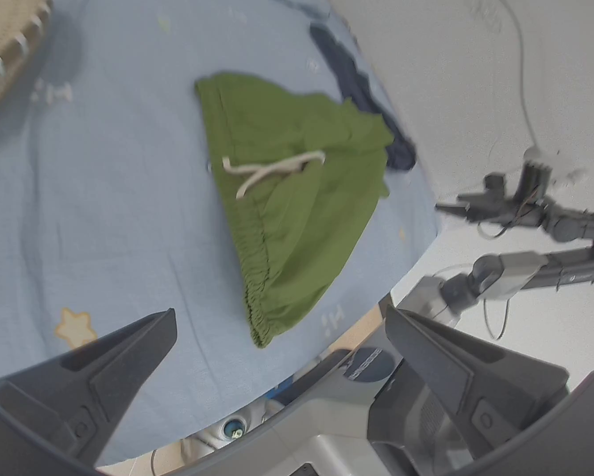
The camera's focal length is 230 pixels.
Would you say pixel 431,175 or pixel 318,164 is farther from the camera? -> Pixel 431,175 is the farther one.
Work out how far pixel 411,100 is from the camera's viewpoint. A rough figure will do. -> Looks like 81 centimetres.
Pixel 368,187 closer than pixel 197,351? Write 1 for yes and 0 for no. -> 0
